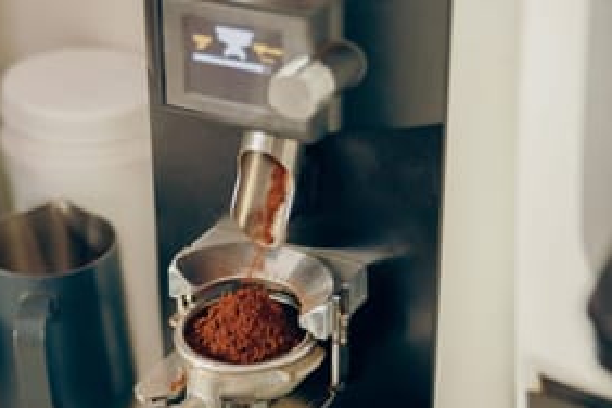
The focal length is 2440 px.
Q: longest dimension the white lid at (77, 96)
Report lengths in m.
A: 0.089 m
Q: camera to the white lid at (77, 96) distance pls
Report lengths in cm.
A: 149.6 cm
